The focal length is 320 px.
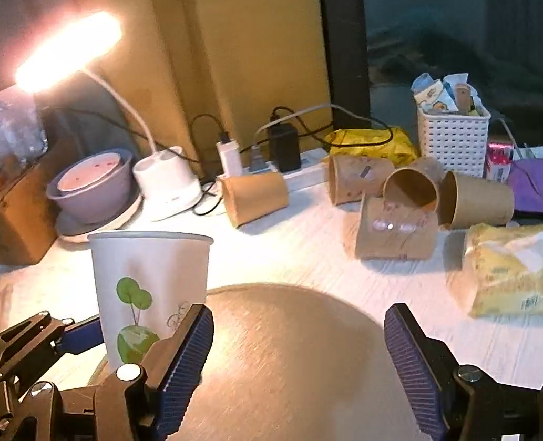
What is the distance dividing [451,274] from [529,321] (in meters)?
0.10

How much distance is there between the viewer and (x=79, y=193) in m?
0.43

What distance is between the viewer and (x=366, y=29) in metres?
0.45

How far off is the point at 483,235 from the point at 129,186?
0.52m

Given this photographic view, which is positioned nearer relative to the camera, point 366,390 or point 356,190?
point 366,390

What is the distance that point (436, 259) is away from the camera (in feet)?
1.06

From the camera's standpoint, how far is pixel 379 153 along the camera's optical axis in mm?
438

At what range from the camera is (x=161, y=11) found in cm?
37.2

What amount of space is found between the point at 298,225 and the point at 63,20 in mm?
493

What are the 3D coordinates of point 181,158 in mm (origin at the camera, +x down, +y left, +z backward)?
(-102, 150, -515)

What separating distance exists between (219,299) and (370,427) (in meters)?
0.20

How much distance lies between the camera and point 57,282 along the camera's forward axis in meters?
0.41

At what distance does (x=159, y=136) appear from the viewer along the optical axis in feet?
1.65

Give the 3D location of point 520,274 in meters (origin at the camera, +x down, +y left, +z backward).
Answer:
(0.047, -0.214, -0.217)

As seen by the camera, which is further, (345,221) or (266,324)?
(345,221)

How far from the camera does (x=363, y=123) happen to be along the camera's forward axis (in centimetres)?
51.6

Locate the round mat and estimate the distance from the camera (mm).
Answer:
(293, 384), 245 mm

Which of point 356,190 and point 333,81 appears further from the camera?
point 333,81
